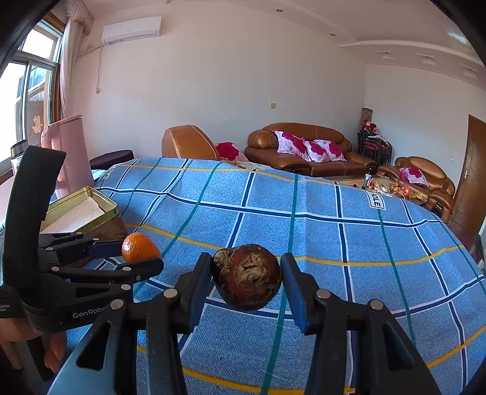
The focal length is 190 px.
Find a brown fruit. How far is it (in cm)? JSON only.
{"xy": [246, 280], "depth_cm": 9.8}
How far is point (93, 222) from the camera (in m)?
0.195
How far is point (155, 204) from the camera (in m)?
0.307
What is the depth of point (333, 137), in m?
2.836
